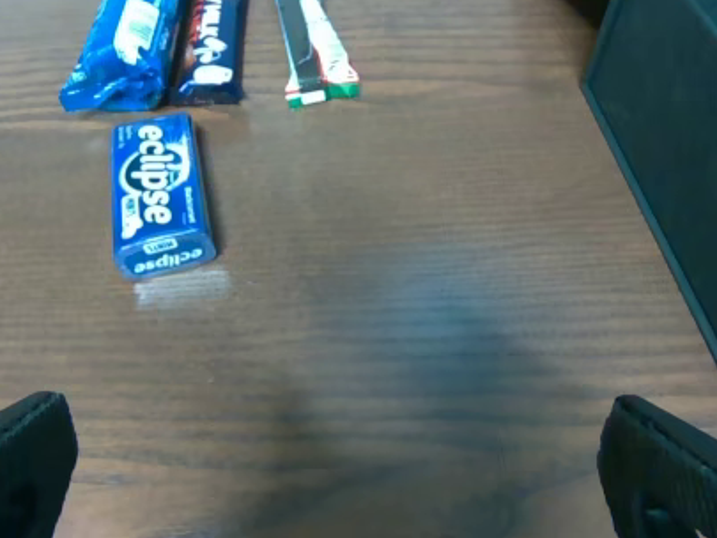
- To widen the gap between the blue Eclipse pack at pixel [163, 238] and the gum packet at pixel [321, 73] by moving only the gum packet at pixel [321, 73], should it be shoved left or right in the image?
- right
- To make space for a caption beside the gum packet at pixel [321, 73], away from the blue Eclipse pack, should the image be padded on the right or left edge?
- right
- After a quarter turn clockwise of the image, which of the gum packet at pixel [321, 73] or the blue Eclipse pack lies closer to the left edge?
- the blue Eclipse pack
